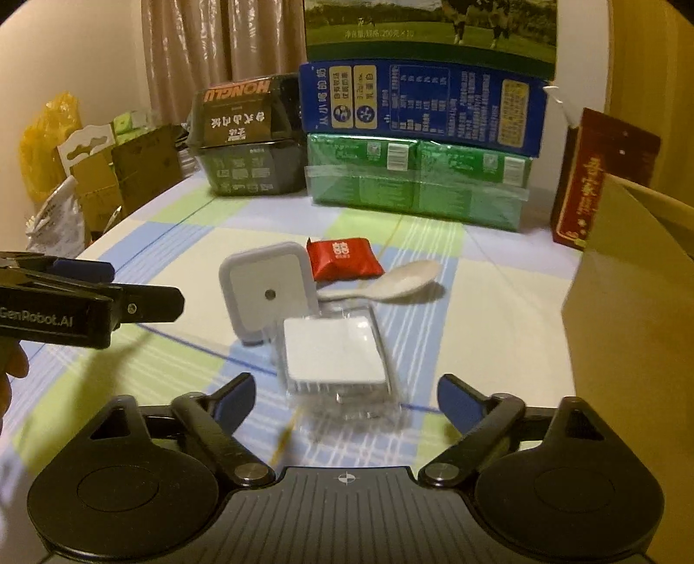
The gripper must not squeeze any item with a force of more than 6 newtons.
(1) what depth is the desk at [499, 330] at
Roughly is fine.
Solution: 23 centimeters
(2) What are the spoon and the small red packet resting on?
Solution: A table with a checked cloth
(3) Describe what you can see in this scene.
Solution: A dark gripper reaches in from the bottom, with a clear plastic-wrapped item with a white front between its jaws. Behind that are a pale rounded square object, a small red packet and a light-coloured spoon, with another gripper arm at the left. Stacked packages stand at the back, and an open cardboard box is on the right.
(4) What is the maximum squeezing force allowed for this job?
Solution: 6 newtons
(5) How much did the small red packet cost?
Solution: I can't tell its price from the photo.
